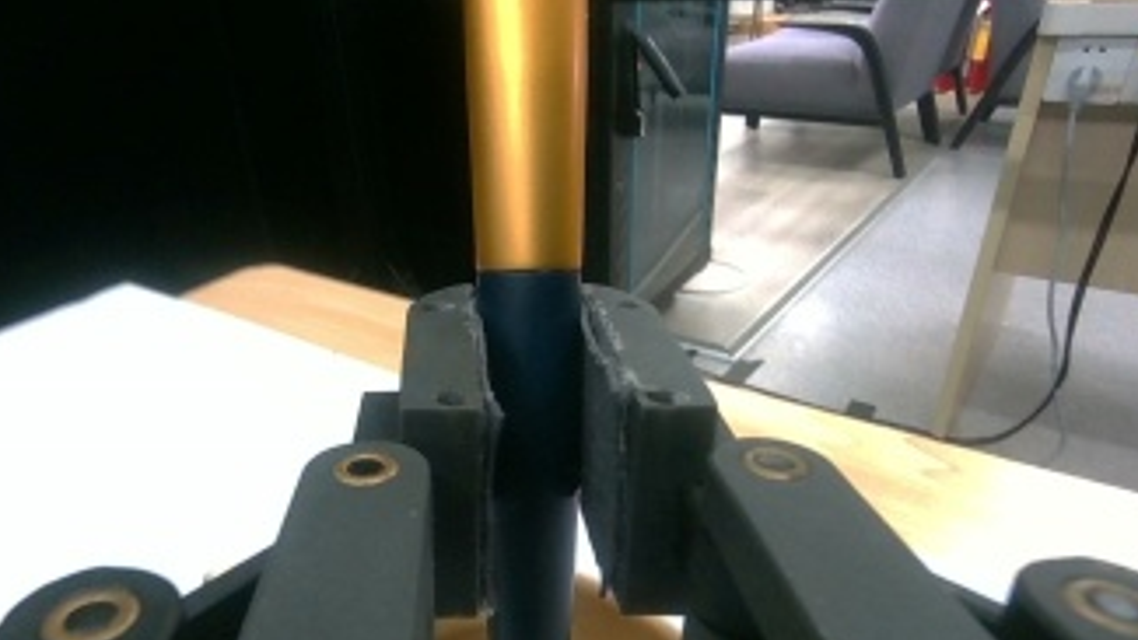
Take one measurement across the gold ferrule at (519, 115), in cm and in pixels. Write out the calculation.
Physical size ~ 1.2 cm
Edge pixels: (470, 115), (583, 115)
Size in pixels = 583 - 470 = 113 px
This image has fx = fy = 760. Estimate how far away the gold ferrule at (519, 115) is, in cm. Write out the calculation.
Distance = focal length * physical size / size in pixels = 760 * 1.2 / 113 = 8.1 cm
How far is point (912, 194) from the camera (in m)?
2.623
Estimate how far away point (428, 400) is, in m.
0.074
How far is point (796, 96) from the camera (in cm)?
290.3
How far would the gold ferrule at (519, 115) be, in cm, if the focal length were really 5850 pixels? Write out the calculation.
Distance = focal length * physical size / size in pixels = 5850 * 1.2 / 113 = 62.1 cm
